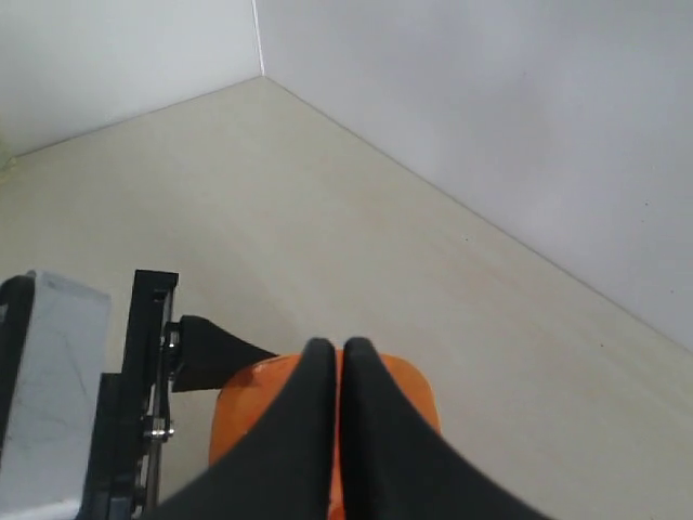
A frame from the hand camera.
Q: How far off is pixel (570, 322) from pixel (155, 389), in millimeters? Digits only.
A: 355
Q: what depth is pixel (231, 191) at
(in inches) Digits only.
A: 25.0
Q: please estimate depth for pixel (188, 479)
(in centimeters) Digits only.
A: 38.1
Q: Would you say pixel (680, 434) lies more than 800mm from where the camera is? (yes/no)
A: no
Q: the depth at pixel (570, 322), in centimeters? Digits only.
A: 47.7
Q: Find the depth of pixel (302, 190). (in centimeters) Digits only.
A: 63.3
